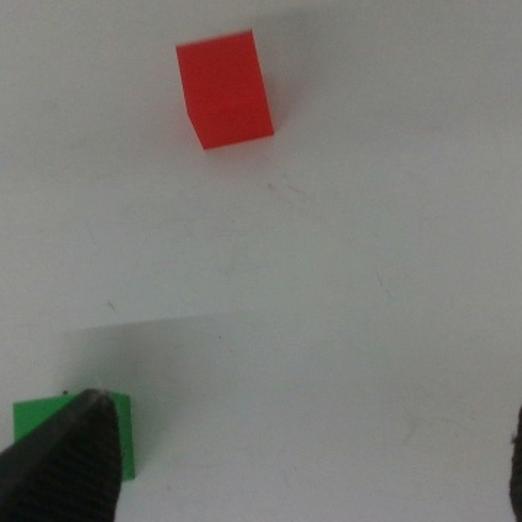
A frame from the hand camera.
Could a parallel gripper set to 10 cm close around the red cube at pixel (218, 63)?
Yes
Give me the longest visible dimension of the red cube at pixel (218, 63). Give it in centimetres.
6.8
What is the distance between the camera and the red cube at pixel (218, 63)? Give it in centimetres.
40.2
